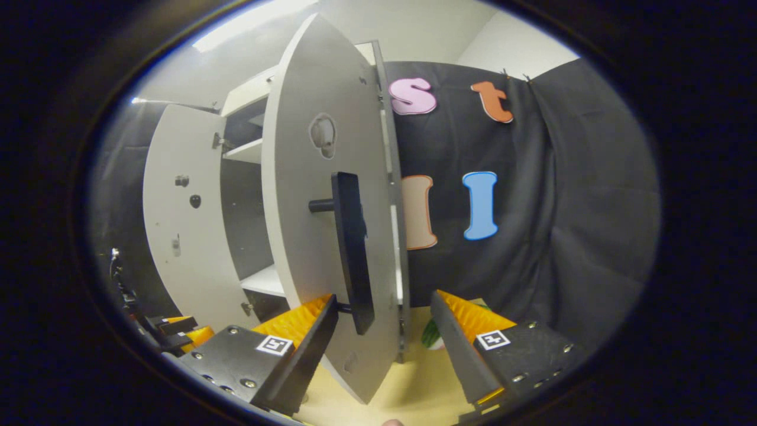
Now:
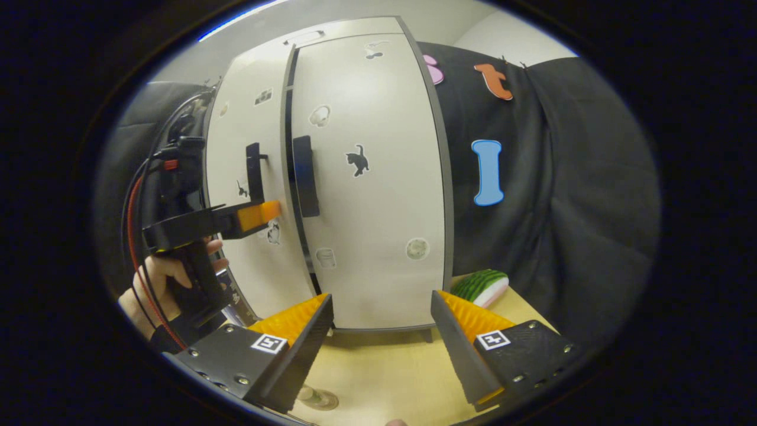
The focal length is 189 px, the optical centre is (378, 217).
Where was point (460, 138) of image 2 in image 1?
[450, 172]
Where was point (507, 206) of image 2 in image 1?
[501, 238]
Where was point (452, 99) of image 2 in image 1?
[444, 128]
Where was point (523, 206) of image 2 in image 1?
[519, 238]
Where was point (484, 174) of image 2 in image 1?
[476, 207]
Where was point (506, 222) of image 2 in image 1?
[500, 255]
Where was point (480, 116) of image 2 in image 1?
[475, 144]
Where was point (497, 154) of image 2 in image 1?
[491, 186]
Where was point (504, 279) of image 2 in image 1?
hidden
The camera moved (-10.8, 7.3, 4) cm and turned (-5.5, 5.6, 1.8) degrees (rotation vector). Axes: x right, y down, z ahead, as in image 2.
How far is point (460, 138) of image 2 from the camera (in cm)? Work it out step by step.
In image 1: (450, 172)
Lens distortion: too large to triangulate
Estimated depth: about 60.5 cm
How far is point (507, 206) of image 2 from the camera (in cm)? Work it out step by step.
In image 1: (501, 238)
Lens distortion: too large to triangulate
Estimated depth: about 65.5 cm
